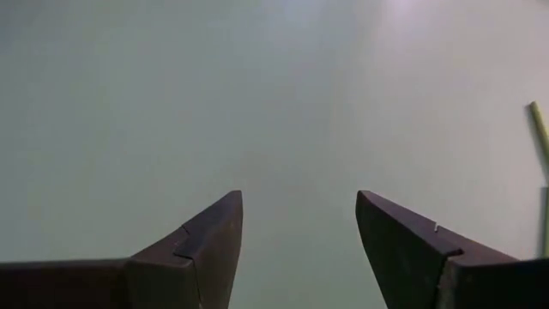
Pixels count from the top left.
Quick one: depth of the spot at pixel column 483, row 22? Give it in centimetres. approx. 25.8 centimetres
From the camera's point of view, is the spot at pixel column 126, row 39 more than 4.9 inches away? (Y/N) Y
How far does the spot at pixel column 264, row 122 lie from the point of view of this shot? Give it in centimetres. approx. 19.9 centimetres
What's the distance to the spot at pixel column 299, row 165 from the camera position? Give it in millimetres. approx. 184 millimetres
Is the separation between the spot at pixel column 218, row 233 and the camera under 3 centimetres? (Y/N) N
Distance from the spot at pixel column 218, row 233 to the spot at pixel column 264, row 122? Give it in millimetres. approx. 136 millimetres
